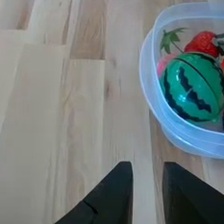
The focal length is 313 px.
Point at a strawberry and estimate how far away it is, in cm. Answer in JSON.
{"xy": [201, 42], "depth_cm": 30.2}
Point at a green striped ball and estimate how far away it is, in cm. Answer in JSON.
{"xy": [193, 85], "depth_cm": 23.9}
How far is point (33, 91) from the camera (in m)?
0.30
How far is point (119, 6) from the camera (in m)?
0.39
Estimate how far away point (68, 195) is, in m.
0.25
